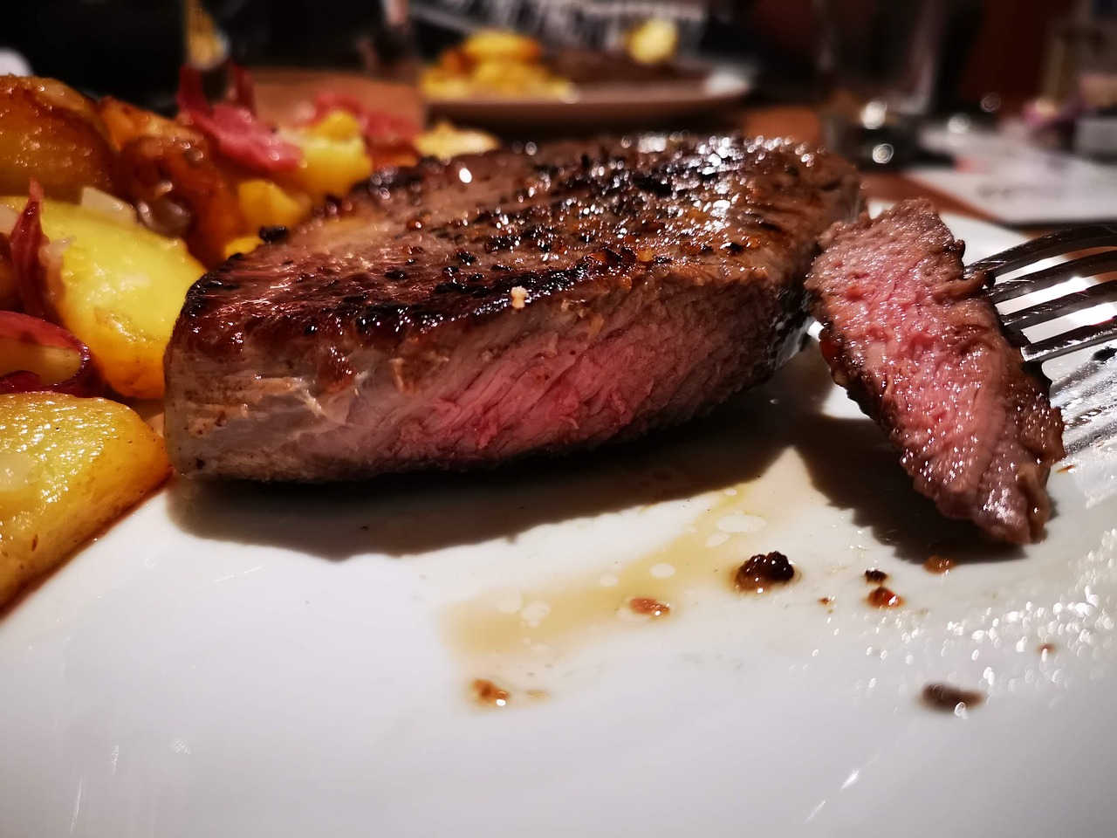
Depth estimate for the white ceramic plate at column 601, row 105, please. Around 81.9 centimetres.
Can you tell how far the point at column 997, row 386 is from the camera? Around 41.6 centimetres.
How far is the golden potato wedge at column 501, row 47 from where the picture was taken? Around 96.9 centimetres.
